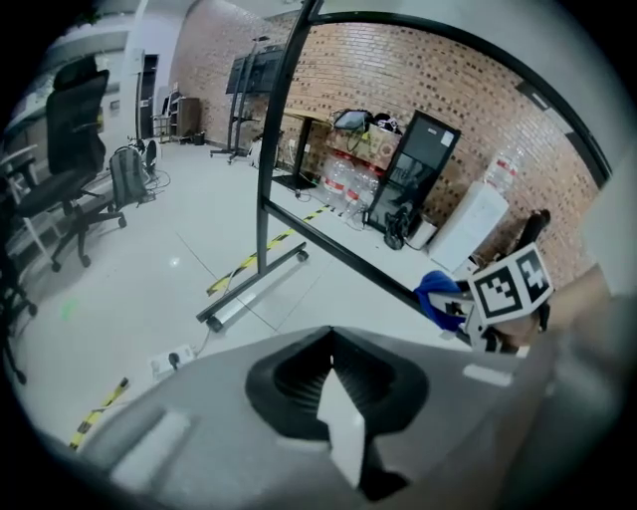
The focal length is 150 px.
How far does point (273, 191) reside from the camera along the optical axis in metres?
1.200

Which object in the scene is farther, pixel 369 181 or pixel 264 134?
pixel 369 181

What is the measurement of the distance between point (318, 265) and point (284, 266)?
167 millimetres

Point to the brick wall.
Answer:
(448, 91)

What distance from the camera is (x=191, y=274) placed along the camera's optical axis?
1.604 feet

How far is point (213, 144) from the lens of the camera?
202.0 cm

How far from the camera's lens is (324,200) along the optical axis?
1339 mm

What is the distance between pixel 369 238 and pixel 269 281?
791 mm

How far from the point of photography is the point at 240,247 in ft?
2.202

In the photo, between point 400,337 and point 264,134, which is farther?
point 400,337

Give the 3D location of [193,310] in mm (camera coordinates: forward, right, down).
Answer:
(404, -465, 194)

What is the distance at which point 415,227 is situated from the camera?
1195 mm

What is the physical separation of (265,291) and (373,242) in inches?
32.27

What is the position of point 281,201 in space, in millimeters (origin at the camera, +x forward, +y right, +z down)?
(1114, -362, -413)

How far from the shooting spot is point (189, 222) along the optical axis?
0.668 meters

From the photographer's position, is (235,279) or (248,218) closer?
(235,279)

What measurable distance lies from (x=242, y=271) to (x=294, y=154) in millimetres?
1613

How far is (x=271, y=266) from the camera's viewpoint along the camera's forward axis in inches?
21.82
